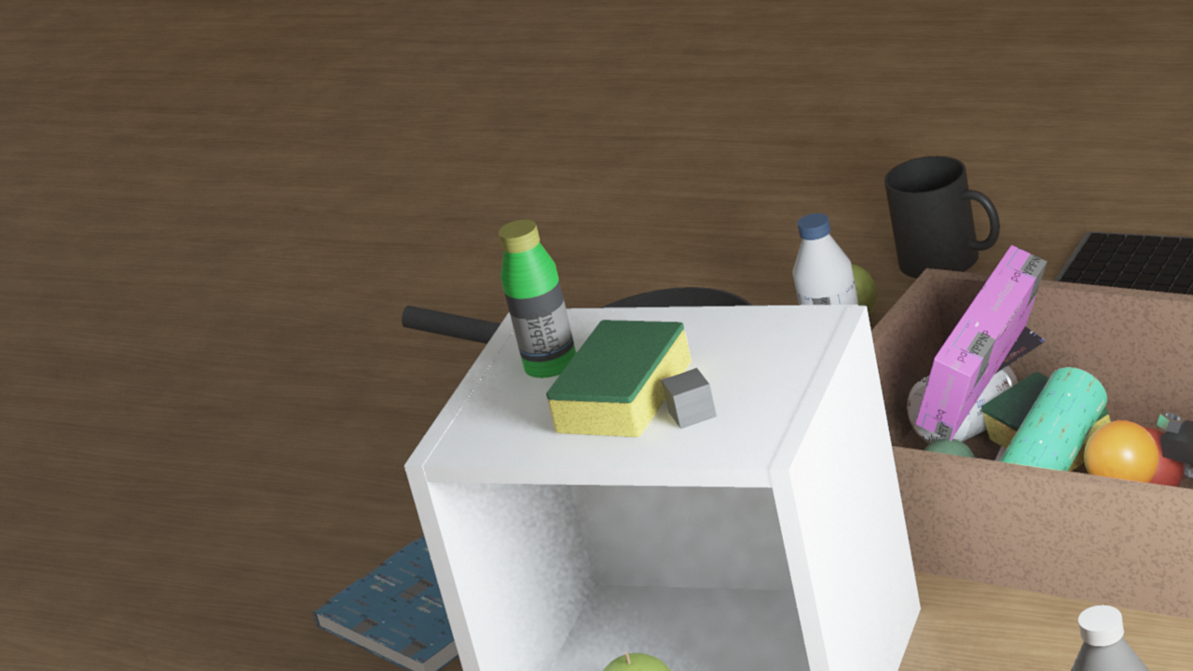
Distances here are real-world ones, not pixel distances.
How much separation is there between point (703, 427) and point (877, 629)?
0.835ft

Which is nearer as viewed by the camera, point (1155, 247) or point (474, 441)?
point (474, 441)

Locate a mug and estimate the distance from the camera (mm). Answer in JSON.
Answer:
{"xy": [936, 215], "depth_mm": 2632}

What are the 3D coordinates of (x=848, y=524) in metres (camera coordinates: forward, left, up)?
(1.993, -0.194, -0.145)

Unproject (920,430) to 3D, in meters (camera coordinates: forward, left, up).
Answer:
(2.344, -0.293, -0.086)

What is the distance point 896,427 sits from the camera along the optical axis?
2.397 m

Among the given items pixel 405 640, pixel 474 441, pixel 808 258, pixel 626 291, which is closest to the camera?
pixel 474 441

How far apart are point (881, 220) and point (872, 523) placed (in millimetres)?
806

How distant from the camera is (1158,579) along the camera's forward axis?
2.091 m

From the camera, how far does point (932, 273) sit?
95.72 inches

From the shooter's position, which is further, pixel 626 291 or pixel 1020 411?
pixel 626 291

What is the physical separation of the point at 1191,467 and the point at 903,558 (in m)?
0.299

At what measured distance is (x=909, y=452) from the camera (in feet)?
7.128

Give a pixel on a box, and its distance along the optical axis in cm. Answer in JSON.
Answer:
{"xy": [980, 343], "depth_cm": 223.5}

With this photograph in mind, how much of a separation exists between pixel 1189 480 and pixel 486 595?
2.091 ft

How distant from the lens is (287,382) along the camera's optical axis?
2.766 meters

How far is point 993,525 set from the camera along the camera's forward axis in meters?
2.155

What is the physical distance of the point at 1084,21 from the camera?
10.321 feet

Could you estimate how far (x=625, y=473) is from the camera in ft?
6.268
